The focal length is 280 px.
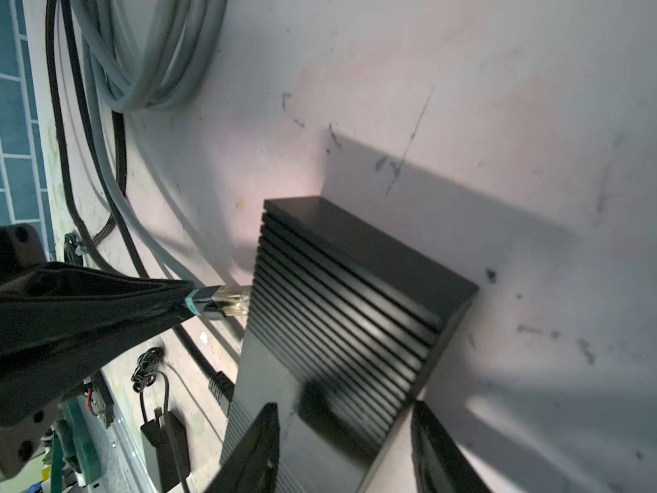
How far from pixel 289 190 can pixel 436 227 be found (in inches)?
2.57

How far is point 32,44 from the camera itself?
0.42 m

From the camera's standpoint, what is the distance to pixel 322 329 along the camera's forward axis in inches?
3.23

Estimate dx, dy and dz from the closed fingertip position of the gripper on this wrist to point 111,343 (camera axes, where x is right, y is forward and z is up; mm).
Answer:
(-94, 27, 16)

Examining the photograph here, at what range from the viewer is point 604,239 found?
60 mm

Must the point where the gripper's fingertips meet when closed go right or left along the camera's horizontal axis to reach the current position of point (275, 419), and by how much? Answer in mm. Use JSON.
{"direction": "left", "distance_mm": 20}

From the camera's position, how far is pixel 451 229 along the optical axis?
0.08 m

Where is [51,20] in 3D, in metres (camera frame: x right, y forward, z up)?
(-0.295, 0.320, 0.225)

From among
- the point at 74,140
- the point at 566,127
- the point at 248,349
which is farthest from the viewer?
the point at 74,140

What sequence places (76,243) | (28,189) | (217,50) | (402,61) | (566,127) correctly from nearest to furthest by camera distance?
(566,127), (402,61), (217,50), (76,243), (28,189)

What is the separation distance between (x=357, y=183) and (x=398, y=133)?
0.02m

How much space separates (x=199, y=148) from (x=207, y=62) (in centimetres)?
4.1

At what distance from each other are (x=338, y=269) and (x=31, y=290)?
0.14 m

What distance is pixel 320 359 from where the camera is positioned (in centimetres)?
8.5

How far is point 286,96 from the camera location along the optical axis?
117 millimetres

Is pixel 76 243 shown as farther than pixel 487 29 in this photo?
Yes

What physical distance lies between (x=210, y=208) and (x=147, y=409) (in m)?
0.28

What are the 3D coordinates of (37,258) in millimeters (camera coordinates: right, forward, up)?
(-135, 135, -5)

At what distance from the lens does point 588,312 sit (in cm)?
6.3

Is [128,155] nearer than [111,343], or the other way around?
[111,343]

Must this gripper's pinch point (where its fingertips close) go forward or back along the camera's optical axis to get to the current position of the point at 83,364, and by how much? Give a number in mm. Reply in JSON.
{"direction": "forward", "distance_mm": 21}

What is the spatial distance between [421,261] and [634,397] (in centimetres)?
5.6

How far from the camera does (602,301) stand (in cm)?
6.1

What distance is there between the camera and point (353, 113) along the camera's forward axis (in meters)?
0.10

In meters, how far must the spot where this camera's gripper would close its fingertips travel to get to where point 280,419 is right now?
0.03

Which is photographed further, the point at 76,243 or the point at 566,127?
the point at 76,243

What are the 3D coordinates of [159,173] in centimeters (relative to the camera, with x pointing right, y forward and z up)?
(-12.1, 20.7, 4.9)
